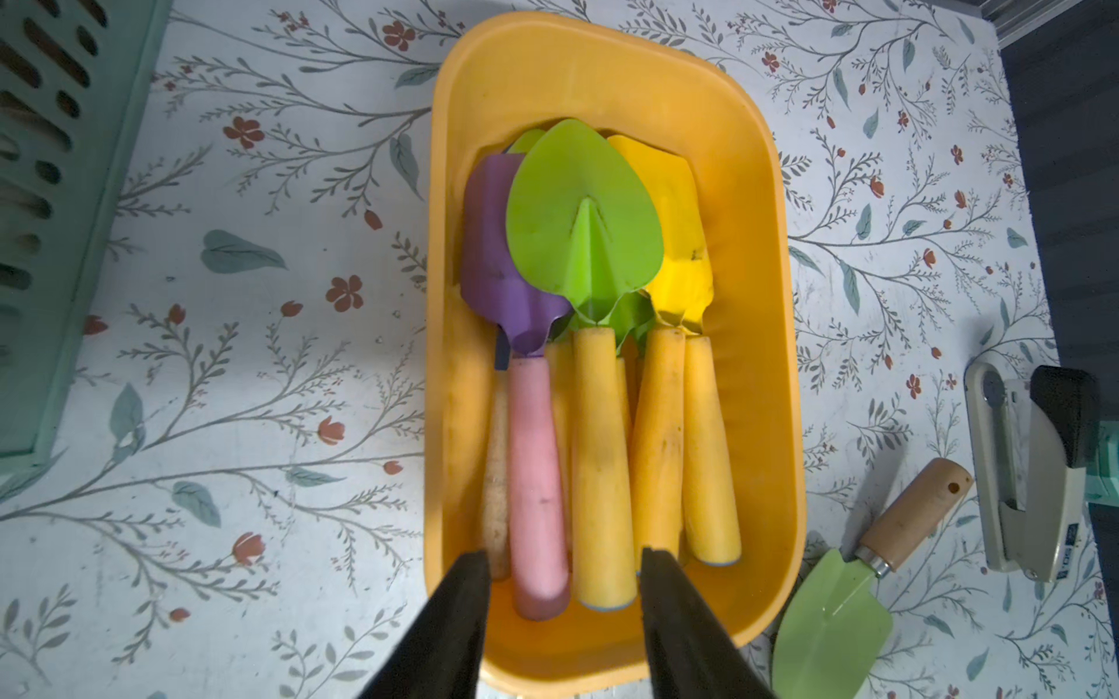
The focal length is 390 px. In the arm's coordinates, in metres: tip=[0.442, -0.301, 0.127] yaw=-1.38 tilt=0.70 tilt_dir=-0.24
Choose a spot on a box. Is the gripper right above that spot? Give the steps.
Box: at (760, 374)
Where the gripper would land: (495, 501)
Gap right in the image ≈ 0.124 m
Gap up in the image ≈ 0.053 m
Image right, in the arm's axes = (cos(yaw), sin(yaw)) = (cos(-1.38), sin(-1.38)) = (0.190, -0.982)
Image up, in the arm's axes = (-sin(yaw), cos(yaw)) = (0.982, 0.190)
Move = gap right * image right + gap up * image up = 0.124 * (0.190, -0.982) + 0.053 * (0.982, 0.190) = (0.076, -0.112) m
New position = tip + move = (0.442, -0.301) + (0.076, -0.112) = (0.518, -0.413) m
Distance to move = sqrt(0.076^2 + (-0.112)^2) = 0.135 m
Lined up (within 0.02 m)? 0.135 >= 0.02, so no
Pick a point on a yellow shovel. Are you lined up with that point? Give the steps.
Yellow shovel: at (671, 211)
Where the gripper would land: (495, 501)
Gap right in the image ≈ 0.080 m
Gap up in the image ≈ 0.128 m
Image right, in the arm's axes = (cos(yaw), sin(yaw)) = (cos(-1.38), sin(-1.38)) = (0.190, -0.982)
Image up, in the arm's axes = (-sin(yaw), cos(yaw)) = (0.982, 0.190)
Move = gap right * image right + gap up * image up = 0.080 * (0.190, -0.982) + 0.128 * (0.982, 0.190) = (0.141, -0.054) m
New position = tip + move = (0.442, -0.301) + (0.141, -0.054) = (0.583, -0.355) m
Distance to move = sqrt(0.141^2 + (-0.054)^2) = 0.151 m
Lined up (within 0.02 m)? 0.151 >= 0.02, so no
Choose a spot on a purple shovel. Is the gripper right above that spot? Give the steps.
Purple shovel: at (495, 253)
Where the gripper would land: (495, 501)
Gap right in the image ≈ -0.005 m
Gap up in the image ≈ 0.101 m
Image right, in the arm's axes = (cos(yaw), sin(yaw)) = (cos(-1.38), sin(-1.38)) = (0.190, -0.982)
Image up, in the arm's axes = (-sin(yaw), cos(yaw)) = (0.982, 0.190)
Move = gap right * image right + gap up * image up = -0.005 * (0.190, -0.982) + 0.101 * (0.982, 0.190) = (0.098, 0.024) m
New position = tip + move = (0.442, -0.301) + (0.098, 0.024) = (0.540, -0.277) m
Distance to move = sqrt(0.098^2 + 0.024^2) = 0.101 m
Lined up (within 0.02 m)? 0.101 >= 0.02, so no
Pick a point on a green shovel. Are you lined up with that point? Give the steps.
Green shovel: at (580, 211)
Where the gripper would land: (495, 501)
Gap right in the image ≈ 0.029 m
Gap up in the image ≈ 0.117 m
Image right, in the arm's axes = (cos(yaw), sin(yaw)) = (cos(-1.38), sin(-1.38)) = (0.190, -0.982)
Image up, in the arm's axes = (-sin(yaw), cos(yaw)) = (0.982, 0.190)
Move = gap right * image right + gap up * image up = 0.029 * (0.190, -0.982) + 0.117 * (0.982, 0.190) = (0.120, -0.006) m
New position = tip + move = (0.442, -0.301) + (0.120, -0.006) = (0.562, -0.307) m
Distance to move = sqrt(0.120^2 + (-0.006)^2) = 0.120 m
Lined up (within 0.02 m)? 0.120 >= 0.02, so no
